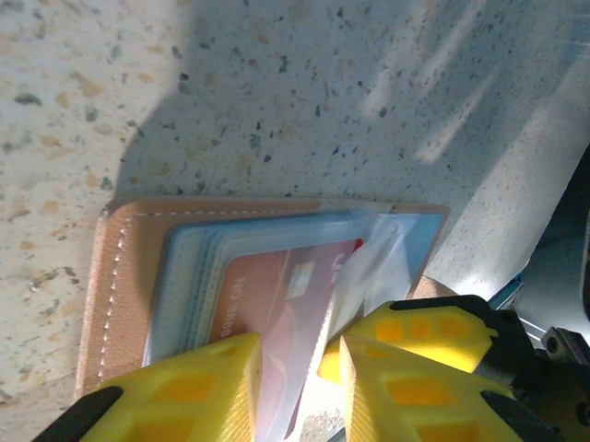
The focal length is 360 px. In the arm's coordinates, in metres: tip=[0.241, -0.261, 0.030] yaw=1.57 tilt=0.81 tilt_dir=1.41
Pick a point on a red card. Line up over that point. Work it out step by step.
Red card: at (267, 304)
Where the gripper would land: (267, 325)
Error right in the picture ≈ 0.000 m
Error up in the picture ≈ 0.008 m
Picture right, in the arm's axes = (cos(yaw), sin(yaw)) = (cos(1.57), sin(1.57)) = (0.001, 1.000)
Picture up, in the arm's axes = (-sin(yaw), cos(yaw)) = (-1.000, 0.001)
Move = error right × picture right + error up × picture up = 0.000 × (0.001, 1.000) + 0.008 × (-1.000, 0.001) = (-0.008, 0.000) m
New position = tip + move = (0.241, -0.261) + (-0.008, 0.000) = (0.233, -0.261) m
Length of the move = √((-0.008)² + 0.000²) = 0.008 m
Lined up before the move (within 0.02 m)? 0.008 < 0.02, so yes
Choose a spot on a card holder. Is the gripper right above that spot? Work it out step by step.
Card holder: at (106, 295)
Where the gripper would land: (267, 325)
Error right in the picture ≈ -0.033 m
Error up in the picture ≈ 0.031 m
Picture right, in the arm's axes = (cos(yaw), sin(yaw)) = (cos(1.57), sin(1.57)) = (0.001, 1.000)
Picture up, in the arm's axes = (-sin(yaw), cos(yaw)) = (-1.000, 0.001)
Move = error right × picture right + error up × picture up = -0.033 × (0.001, 1.000) + 0.031 × (-1.000, 0.001) = (-0.031, -0.033) m
New position = tip + move = (0.241, -0.261) + (-0.031, -0.033) = (0.210, -0.294) m
Length of the move = √((-0.031)² + (-0.033)²) = 0.045 m
Lined up (within 0.02 m)? 0.045 ≥ 0.02, so no
